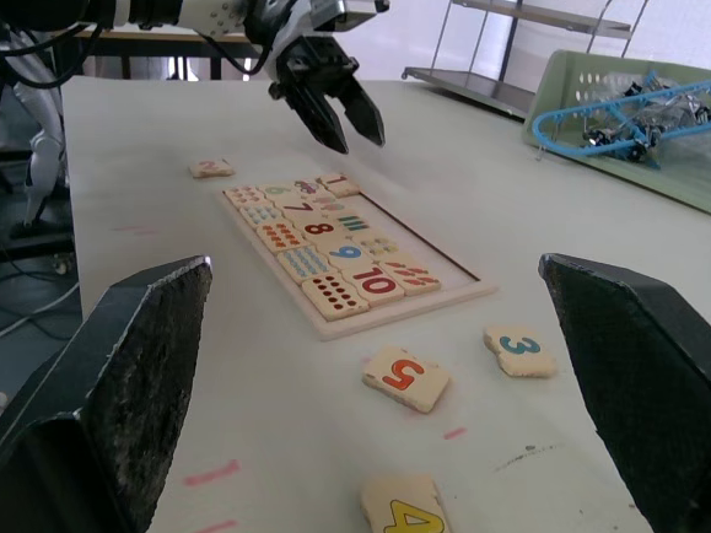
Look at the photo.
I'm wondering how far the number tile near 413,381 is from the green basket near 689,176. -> Straight line: 48.8cm.
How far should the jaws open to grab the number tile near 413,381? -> My estimate is 3.5cm.
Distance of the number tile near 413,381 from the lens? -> It's about 21.9cm away.
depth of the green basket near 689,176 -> It's 52.0cm away.
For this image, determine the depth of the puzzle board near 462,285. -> Depth: 30.2cm.
